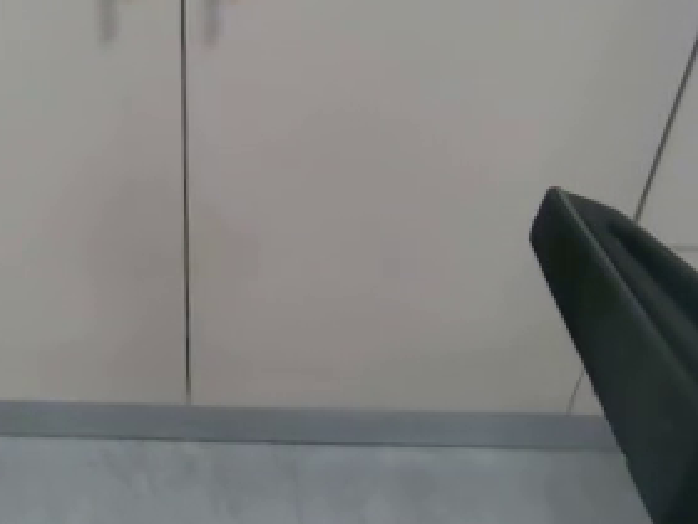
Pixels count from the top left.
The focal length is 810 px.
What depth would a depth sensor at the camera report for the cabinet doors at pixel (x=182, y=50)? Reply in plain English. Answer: Looks like 63.1 cm.
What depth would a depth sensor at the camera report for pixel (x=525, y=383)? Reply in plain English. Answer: Looks like 90.2 cm.
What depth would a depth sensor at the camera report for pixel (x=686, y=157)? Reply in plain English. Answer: Looks like 76.5 cm.
